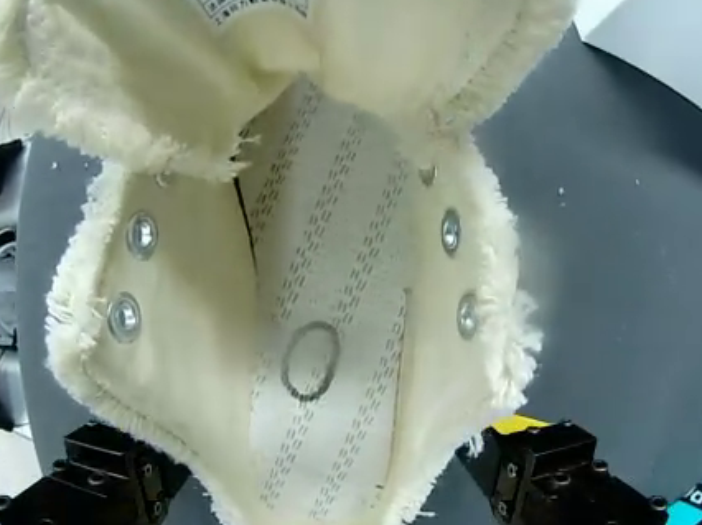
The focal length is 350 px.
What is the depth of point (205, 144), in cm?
6.9
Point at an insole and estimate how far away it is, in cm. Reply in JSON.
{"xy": [325, 180], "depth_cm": 14.2}
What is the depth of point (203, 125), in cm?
6.7
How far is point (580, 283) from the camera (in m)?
0.152
